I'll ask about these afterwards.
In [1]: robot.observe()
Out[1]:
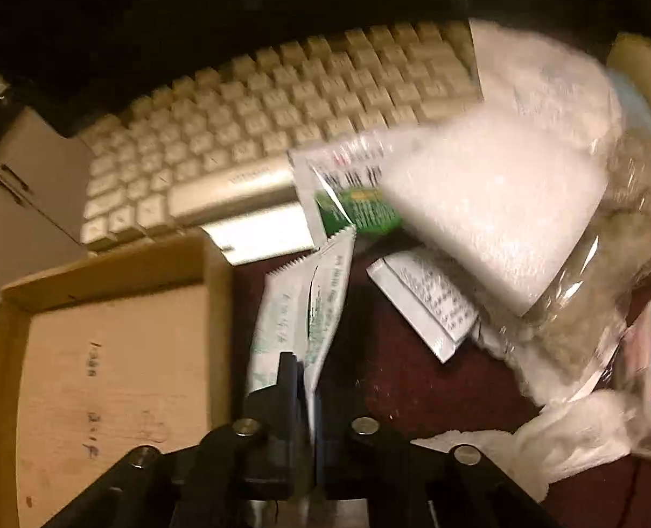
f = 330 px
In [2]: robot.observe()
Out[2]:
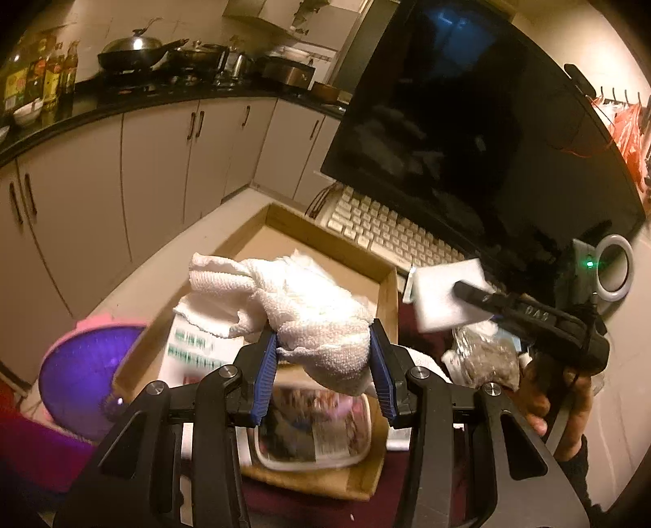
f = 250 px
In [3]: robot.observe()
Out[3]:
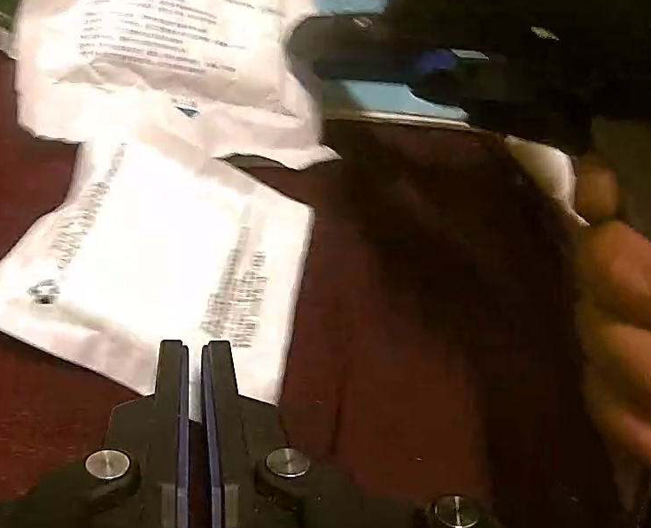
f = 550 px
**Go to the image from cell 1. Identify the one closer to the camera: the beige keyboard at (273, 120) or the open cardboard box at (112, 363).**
open cardboard box

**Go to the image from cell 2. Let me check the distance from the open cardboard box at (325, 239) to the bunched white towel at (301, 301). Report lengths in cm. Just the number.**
25.1

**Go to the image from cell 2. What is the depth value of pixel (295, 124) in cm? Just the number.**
149.7

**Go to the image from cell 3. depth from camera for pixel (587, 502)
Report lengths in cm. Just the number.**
19.3

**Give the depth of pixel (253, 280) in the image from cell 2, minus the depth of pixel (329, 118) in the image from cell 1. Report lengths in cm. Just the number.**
-7.0

